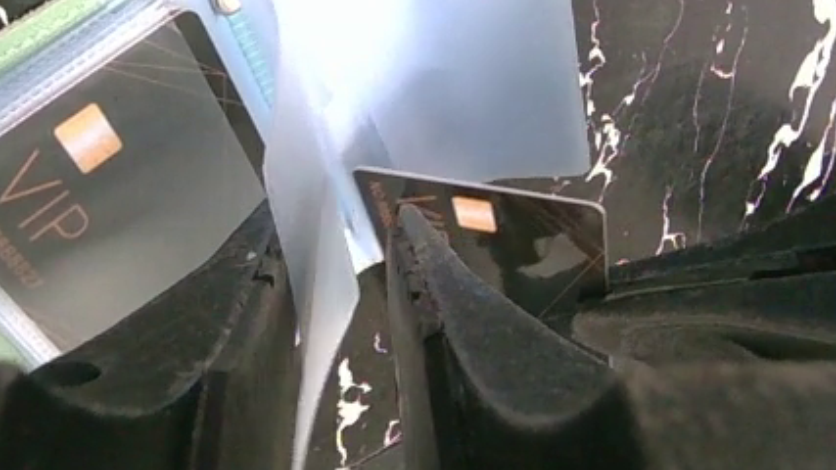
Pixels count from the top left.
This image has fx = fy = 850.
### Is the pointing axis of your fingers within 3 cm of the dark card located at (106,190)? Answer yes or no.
No.

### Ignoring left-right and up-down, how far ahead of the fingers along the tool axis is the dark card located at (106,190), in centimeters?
0.9

